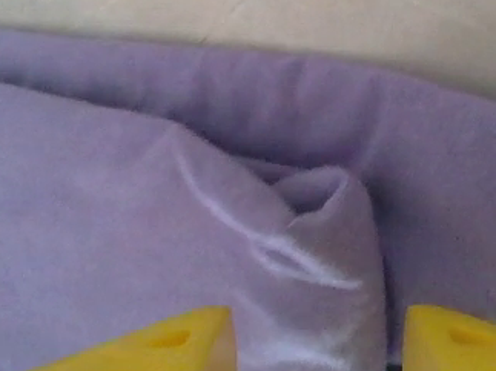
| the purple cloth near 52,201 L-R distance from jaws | Left by 0.061 metres. |
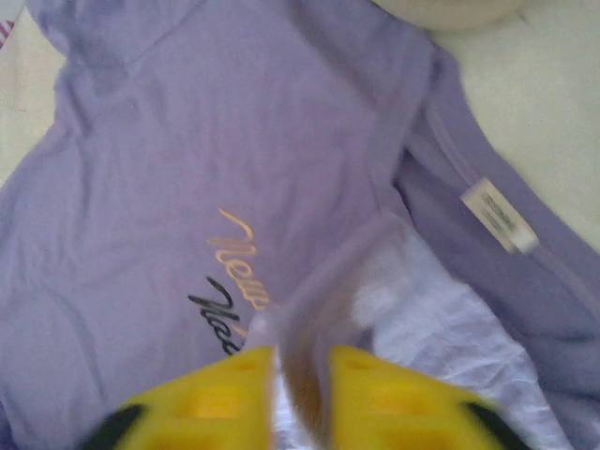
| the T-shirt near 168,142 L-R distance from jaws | Left by 0.100 metres. |
